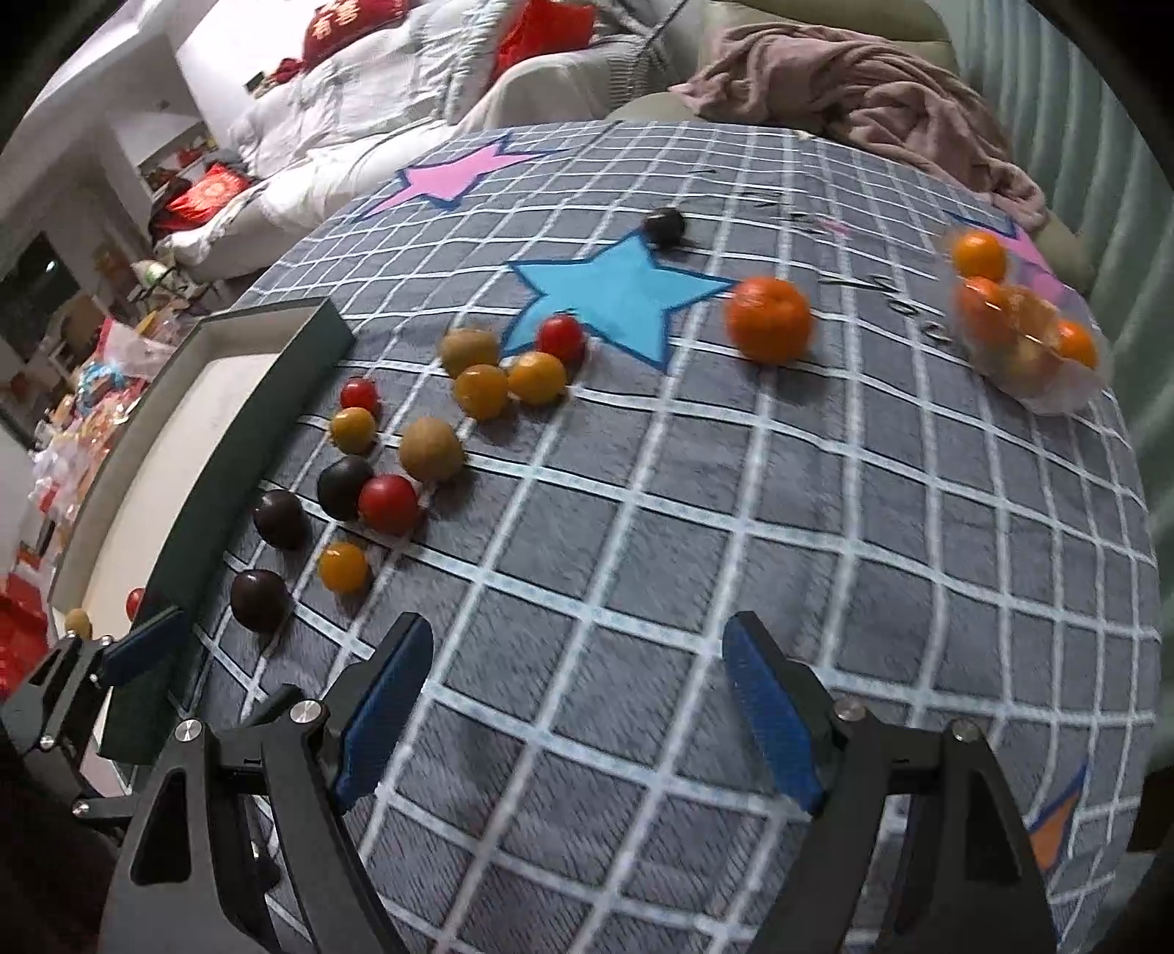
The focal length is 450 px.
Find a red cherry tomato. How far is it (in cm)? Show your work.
Location: (560, 336)
Edges: (540, 324), (584, 350)
Size in the image = sqrt((584 - 540)**2 + (350 - 324)**2) = 51 px
True size ~ 2.2 cm
Distance = focal length * true size / size in the image = 450 * 2.2 / 51 = 19.4 cm
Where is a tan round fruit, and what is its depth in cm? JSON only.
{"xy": [430, 448], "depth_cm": 16.0}
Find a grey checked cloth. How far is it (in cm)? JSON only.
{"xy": [952, 551], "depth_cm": 12.3}
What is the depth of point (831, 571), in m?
0.130
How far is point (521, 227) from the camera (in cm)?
27.3
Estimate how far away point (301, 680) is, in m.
0.143
